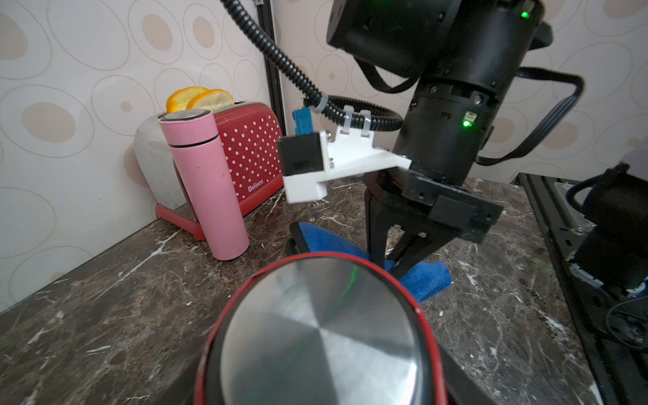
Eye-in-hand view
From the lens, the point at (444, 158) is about 152 mm away.
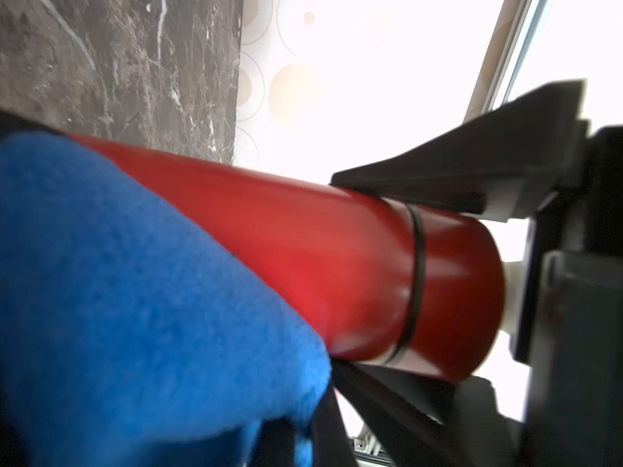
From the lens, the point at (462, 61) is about 430 mm away.
